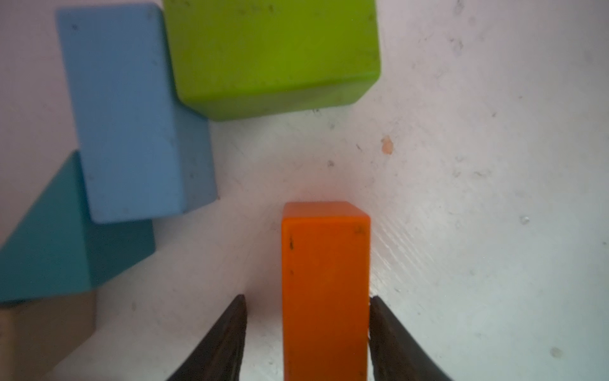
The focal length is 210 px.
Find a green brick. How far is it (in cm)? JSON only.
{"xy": [267, 57], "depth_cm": 6.1}
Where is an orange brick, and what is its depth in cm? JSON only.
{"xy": [324, 270], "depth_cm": 6.9}
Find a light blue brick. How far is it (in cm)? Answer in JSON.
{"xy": [142, 137], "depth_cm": 6.1}
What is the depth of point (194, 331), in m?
0.10
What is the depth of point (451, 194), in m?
0.10
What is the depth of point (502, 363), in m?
0.11
